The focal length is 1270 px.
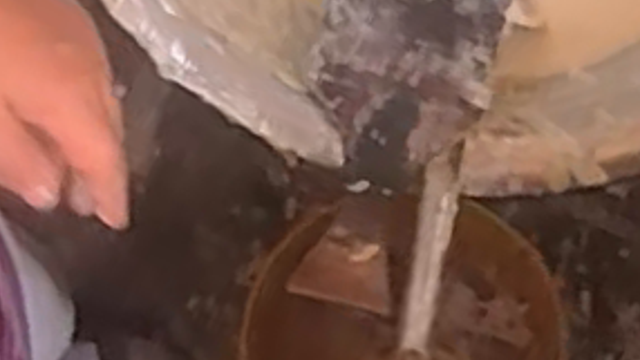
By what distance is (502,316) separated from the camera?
1.138m

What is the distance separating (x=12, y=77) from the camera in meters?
0.467

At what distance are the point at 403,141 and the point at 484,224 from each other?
1.139 feet

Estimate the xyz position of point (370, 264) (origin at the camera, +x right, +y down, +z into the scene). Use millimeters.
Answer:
(27, 45, 671)

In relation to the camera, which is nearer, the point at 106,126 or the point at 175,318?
the point at 106,126

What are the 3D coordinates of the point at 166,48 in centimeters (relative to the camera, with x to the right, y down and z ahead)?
(-8.1, -7.0, 67.9)

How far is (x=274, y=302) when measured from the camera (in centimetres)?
116.5

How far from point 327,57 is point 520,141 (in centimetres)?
12.7

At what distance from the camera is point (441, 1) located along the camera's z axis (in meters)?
0.763

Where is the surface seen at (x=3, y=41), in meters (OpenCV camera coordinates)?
(-0.113, -0.050, 0.465)

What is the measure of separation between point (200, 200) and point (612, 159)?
682 millimetres

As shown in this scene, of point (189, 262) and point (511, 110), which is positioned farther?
point (189, 262)

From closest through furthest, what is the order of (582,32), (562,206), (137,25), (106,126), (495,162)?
1. (106,126)
2. (137,25)
3. (495,162)
4. (582,32)
5. (562,206)

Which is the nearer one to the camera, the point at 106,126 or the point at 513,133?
the point at 106,126

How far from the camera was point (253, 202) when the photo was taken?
134.0 centimetres

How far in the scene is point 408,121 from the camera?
0.708 metres

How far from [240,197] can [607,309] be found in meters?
0.397

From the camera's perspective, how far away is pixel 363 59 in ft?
2.385

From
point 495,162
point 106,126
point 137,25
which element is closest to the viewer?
point 106,126

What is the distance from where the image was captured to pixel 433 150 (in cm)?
70.2

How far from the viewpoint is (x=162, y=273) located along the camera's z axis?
1.339 metres

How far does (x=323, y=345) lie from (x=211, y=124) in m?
0.322

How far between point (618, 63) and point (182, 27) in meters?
0.290
